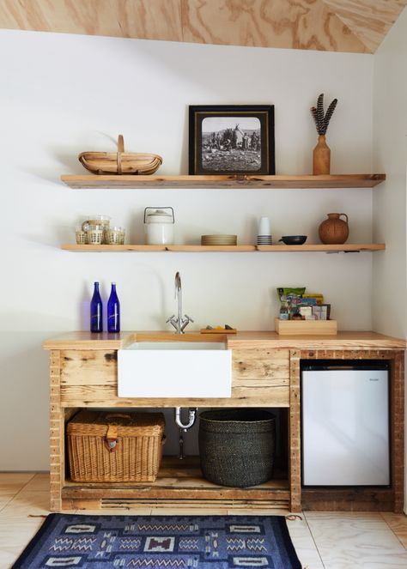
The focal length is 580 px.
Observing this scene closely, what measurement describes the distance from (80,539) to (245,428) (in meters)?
0.99

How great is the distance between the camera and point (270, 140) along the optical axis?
12.1ft

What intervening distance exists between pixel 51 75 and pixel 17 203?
841 mm

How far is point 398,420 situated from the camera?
3.05 metres

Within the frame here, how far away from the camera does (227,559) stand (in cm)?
254

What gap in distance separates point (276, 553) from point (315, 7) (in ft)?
9.55

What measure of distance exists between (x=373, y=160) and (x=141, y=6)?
1.68 metres

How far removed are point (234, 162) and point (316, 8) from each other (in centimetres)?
99

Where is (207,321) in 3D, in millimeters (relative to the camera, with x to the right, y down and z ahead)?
(25, 235, 3721)

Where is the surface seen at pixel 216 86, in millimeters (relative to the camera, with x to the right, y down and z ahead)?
(84, -1258, 3709)

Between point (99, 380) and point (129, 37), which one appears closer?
point (99, 380)

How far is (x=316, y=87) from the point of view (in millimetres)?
3703

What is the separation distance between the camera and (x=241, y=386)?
306cm

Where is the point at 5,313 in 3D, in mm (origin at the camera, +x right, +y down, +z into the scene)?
(-1256, 185, 3709)

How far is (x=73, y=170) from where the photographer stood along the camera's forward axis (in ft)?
12.2

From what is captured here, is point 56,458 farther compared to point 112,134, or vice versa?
point 112,134

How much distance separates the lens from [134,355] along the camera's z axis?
304cm

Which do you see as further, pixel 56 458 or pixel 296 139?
pixel 296 139

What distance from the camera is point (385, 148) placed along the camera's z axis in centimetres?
345

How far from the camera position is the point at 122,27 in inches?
142

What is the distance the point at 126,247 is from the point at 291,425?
1.37m
